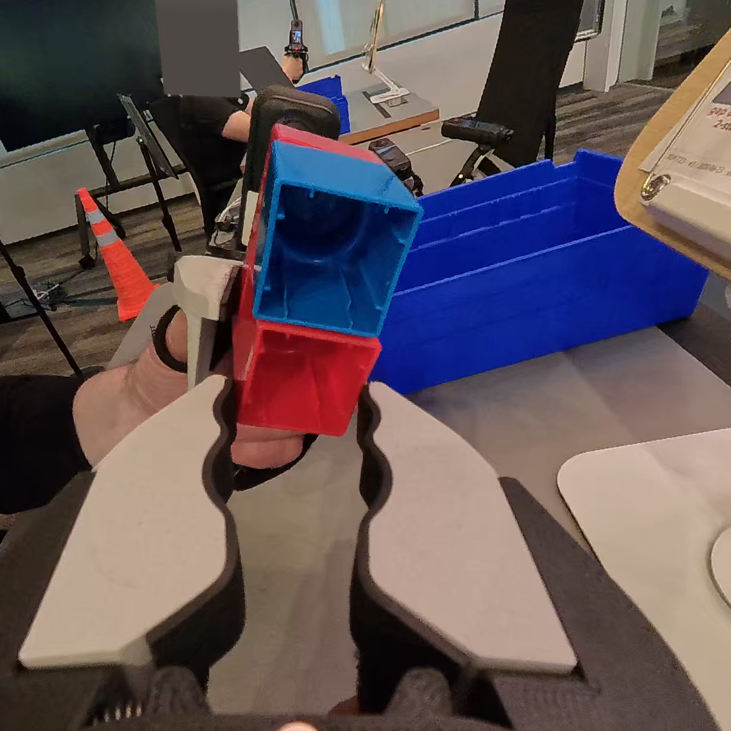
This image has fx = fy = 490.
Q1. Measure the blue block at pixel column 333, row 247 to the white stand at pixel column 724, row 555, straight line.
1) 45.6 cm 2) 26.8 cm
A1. 2

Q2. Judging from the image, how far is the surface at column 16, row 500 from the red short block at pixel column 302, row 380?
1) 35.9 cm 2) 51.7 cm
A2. 1

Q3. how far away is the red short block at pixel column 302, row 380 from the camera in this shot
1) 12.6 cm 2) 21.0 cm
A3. 1

